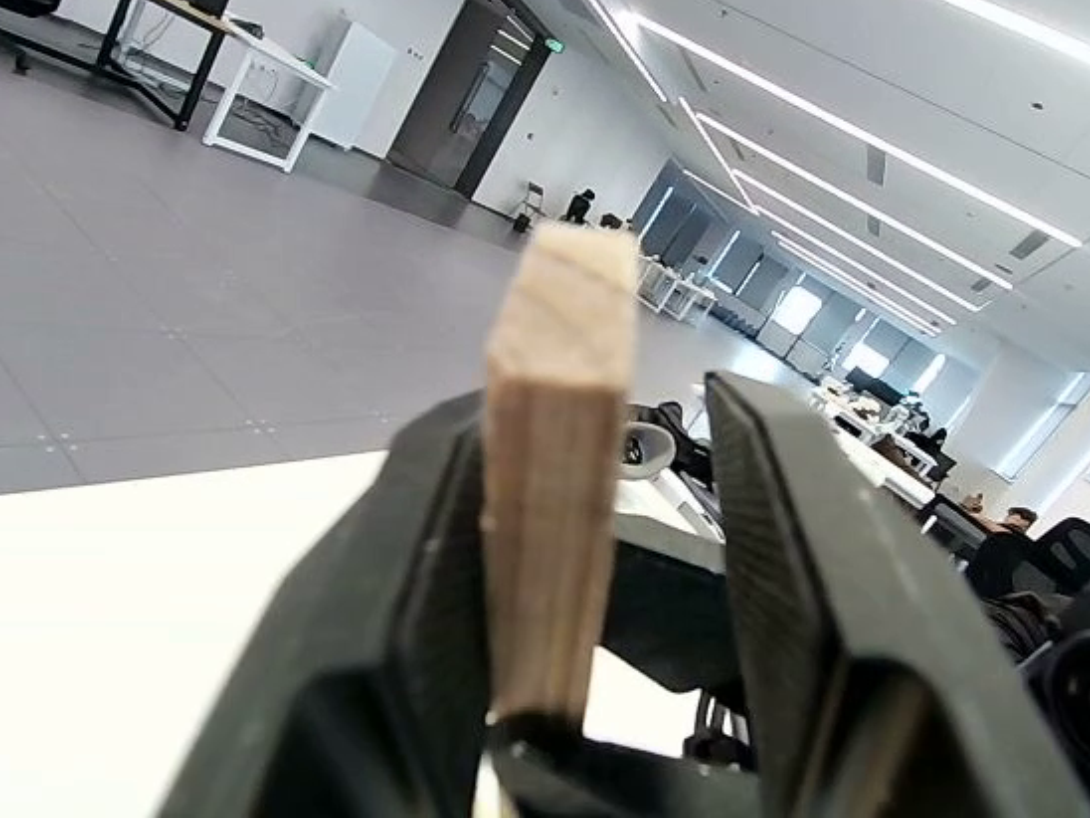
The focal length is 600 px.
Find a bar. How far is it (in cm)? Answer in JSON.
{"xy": [555, 462], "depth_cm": 7.2}
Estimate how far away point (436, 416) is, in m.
0.08
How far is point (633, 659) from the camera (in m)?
0.16
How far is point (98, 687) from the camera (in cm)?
33.9
